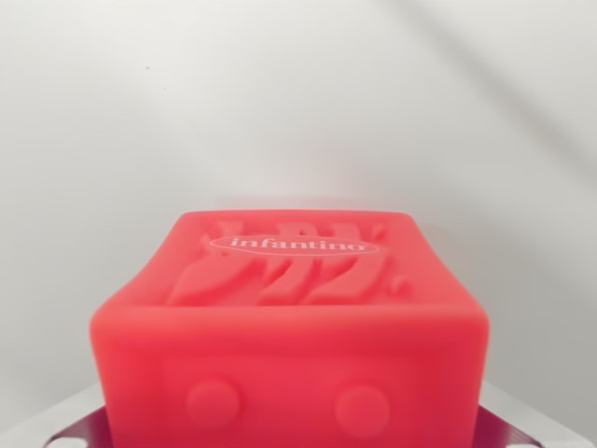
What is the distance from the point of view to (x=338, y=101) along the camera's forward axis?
119 millimetres

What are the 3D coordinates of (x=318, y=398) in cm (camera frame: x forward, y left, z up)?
(7.1, -0.2, -2.6)

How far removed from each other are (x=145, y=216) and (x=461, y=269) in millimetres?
87

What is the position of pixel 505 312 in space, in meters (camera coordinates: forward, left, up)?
(0.135, -0.056, -0.025)

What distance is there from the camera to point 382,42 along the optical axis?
4.53 inches

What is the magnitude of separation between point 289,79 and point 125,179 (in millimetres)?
50

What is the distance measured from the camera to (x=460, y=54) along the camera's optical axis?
11.6 cm

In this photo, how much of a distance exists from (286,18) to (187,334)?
0.081 meters

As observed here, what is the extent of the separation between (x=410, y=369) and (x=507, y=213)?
0.239 ft

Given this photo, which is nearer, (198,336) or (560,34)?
(198,336)

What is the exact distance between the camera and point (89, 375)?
140 mm

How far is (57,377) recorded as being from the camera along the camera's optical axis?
140mm

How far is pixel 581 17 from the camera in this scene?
11.4cm

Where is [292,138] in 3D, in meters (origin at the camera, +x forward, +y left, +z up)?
(0.121, 0.004, 0.022)

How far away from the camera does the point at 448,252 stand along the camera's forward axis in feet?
0.426

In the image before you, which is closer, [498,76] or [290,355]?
[290,355]

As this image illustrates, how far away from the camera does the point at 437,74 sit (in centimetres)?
11.7

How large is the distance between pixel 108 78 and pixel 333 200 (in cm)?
6.4

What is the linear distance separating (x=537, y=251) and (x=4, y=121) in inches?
5.65

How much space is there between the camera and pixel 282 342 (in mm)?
67

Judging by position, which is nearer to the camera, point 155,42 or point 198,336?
point 198,336
